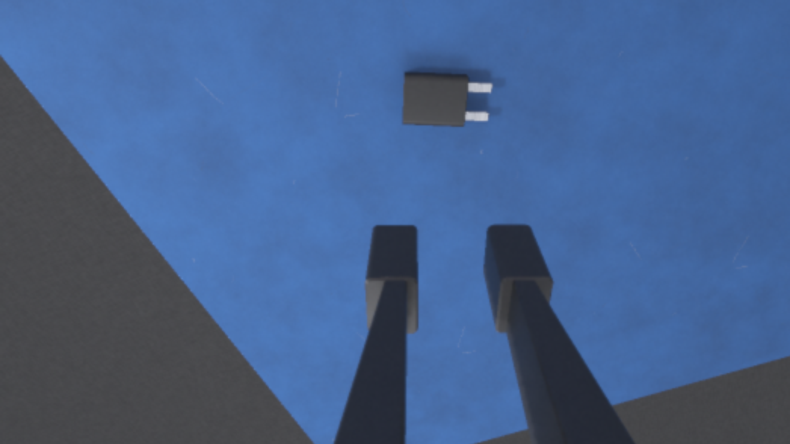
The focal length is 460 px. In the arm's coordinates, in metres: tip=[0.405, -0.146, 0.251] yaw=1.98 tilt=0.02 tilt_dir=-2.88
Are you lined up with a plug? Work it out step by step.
Plug: at (440, 98)
Spot straight below the gripper: (424, 60)
Gap right in the picture ≈ 0.011 m
Gap up in the picture ≈ -0.024 m
Picture right, in the arm's axes = (cos(yaw), sin(yaw)) = (cos(1.98), sin(1.98)) = (-0.398, 0.917)
Picture up, in the arm's axes = (-sin(yaw), cos(yaw)) = (-0.917, -0.398)
Move = gap right × picture right + gap up × picture up = 0.011 × (-0.398, 0.917) + (-0.024) × (-0.917, -0.398) = (0.018, 0.020) m
New position = tip + move = (0.405, -0.146) + (0.018, 0.020) = (0.423, -0.126) m
Distance to move = √(0.018² + 0.020²) = 0.027 m
Lined up (within 0.02 m)? 0.027 ≥ 0.02, so no
